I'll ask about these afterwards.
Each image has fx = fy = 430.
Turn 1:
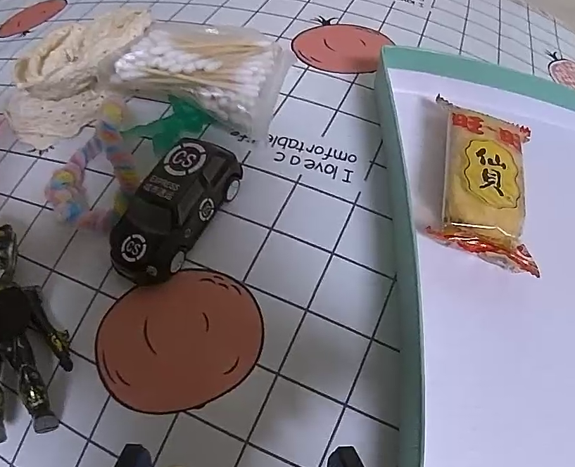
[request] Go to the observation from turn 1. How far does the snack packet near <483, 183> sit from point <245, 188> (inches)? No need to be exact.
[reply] Around 5 inches
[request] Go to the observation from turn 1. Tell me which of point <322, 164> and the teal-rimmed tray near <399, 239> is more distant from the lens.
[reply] Point <322, 164>
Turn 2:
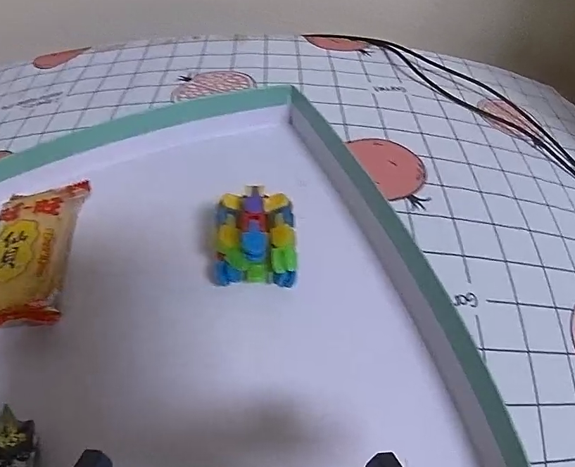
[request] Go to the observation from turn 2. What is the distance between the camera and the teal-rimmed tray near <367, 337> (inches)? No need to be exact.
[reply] Around 8 inches
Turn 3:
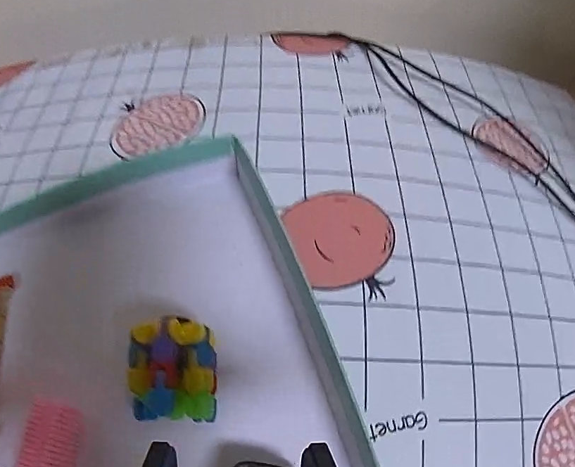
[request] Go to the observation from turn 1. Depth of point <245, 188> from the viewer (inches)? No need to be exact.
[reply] Around 8 inches
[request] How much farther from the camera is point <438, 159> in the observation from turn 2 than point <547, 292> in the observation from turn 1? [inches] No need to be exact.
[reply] 5 inches
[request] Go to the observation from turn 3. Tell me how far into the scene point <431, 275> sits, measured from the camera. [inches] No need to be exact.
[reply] Around 9 inches
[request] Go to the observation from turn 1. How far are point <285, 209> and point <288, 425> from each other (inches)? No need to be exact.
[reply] Around 4 inches
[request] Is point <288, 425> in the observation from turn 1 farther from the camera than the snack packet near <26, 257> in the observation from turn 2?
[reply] Nope
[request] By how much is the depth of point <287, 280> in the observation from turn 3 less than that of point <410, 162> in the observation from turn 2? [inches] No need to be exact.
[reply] 4 inches
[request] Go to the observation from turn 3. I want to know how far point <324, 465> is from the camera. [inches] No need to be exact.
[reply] Around 4 inches
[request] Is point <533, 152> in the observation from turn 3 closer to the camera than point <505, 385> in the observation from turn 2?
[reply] Nope
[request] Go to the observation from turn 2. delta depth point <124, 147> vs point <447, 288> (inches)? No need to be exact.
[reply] Around 2 inches
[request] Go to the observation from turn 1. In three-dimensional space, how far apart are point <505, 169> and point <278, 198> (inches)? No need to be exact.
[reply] Around 5 inches
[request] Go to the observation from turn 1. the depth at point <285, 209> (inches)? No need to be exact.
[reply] Around 8 inches
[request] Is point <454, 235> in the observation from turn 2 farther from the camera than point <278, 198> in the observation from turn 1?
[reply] Yep
